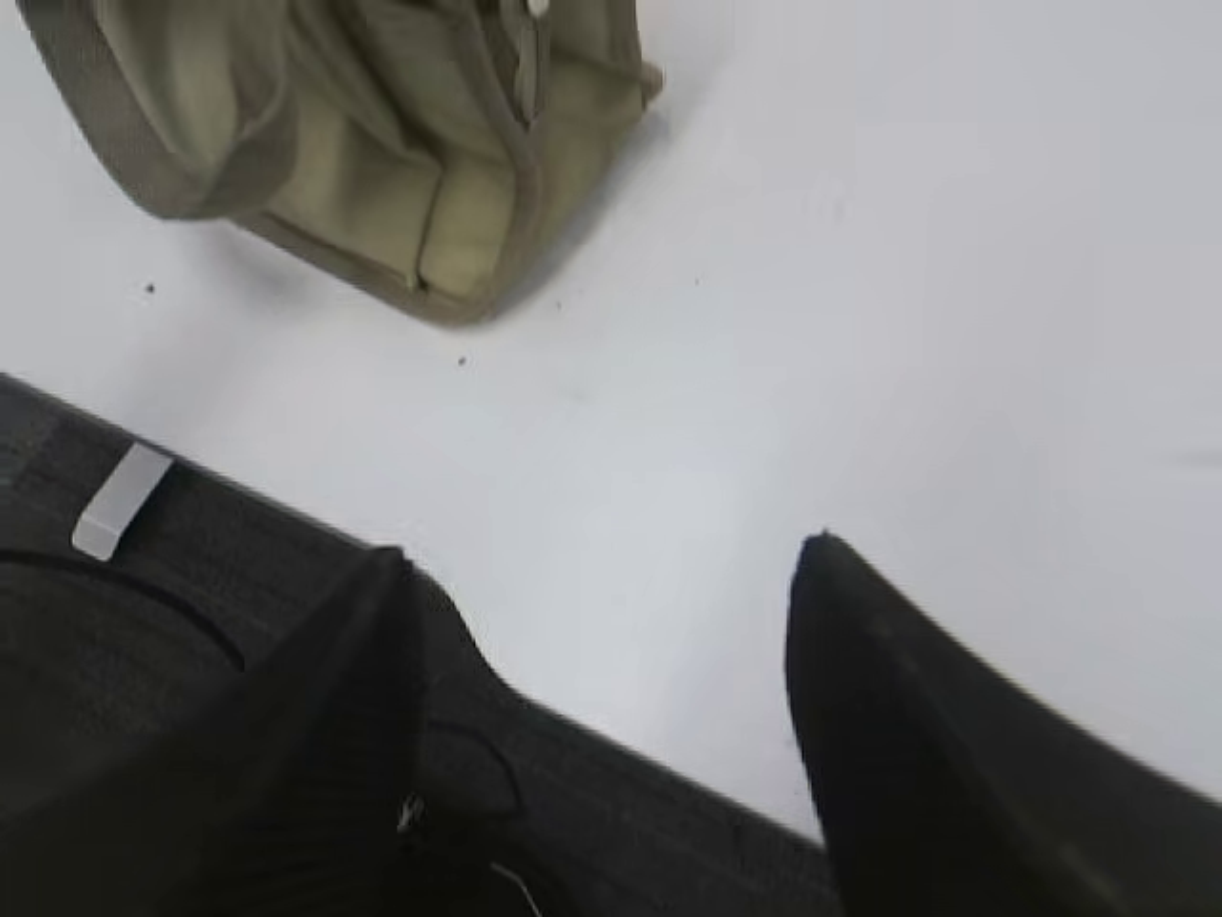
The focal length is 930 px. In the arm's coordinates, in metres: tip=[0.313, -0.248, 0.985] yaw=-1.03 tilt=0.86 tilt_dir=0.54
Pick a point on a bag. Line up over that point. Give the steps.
Bag: pixel (363, 153)
Spot straight below the gripper: (594, 835)
Error right in the image ≈ -0.084 m
Error up in the image ≈ 0.209 m
Image right, in the arm's axes = (cos(yaw), sin(yaw)) = (cos(-1.03), sin(-1.03)) = (0.515, -0.857)
Image up, in the arm's axes = (-sin(yaw), cos(yaw)) = (0.857, 0.515)
Move = error right · image right + error up · image up = -0.084 · (0.515, -0.857) + 0.209 · (0.857, 0.515) = (0.136, 0.180) m
New position = tip + move = (0.313, -0.248) + (0.136, 0.180) = (0.449, -0.068) m
Distance to move = √(0.136² + 0.180²) = 0.226 m
Lined up to begin with (within 0.02 m)? 0.226 ≥ 0.02, so no
